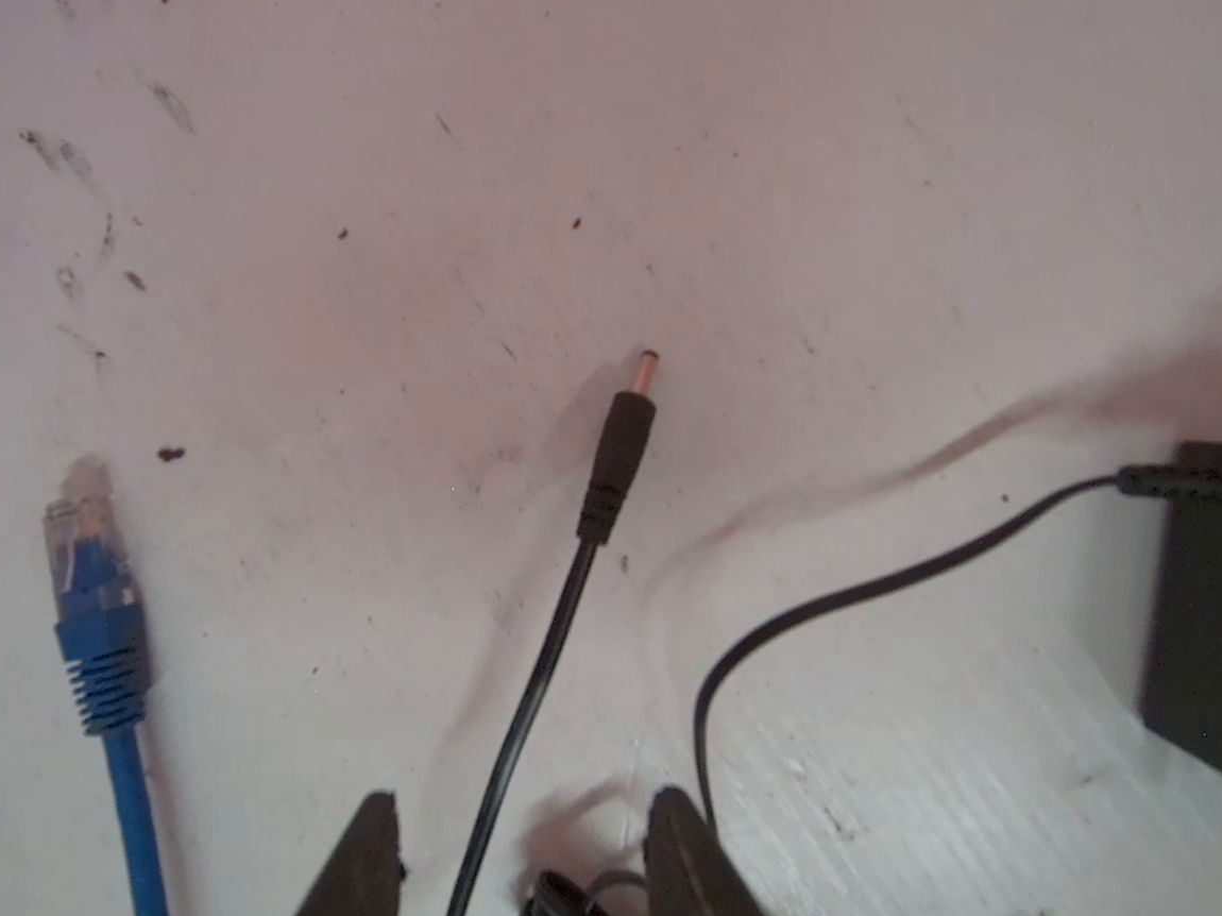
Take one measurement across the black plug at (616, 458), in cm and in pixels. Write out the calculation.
Real size ≈ 3.6 cm
Opposite edges: (589, 543), (652, 352)
Apparent size = √((652 - 589)² + (543 - 352)²) = 201 px
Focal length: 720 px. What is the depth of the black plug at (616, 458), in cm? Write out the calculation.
Depth = focal length × real size / apparent size = 720 × 3.6 / 201 = 12.9 cm
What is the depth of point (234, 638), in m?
0.15
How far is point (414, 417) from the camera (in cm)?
14.2
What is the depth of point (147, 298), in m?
0.15
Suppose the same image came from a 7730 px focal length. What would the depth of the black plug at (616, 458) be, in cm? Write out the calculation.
Depth = focal length × real size / apparent size = 7730 × 3.6 / 201 = 138.4 cm
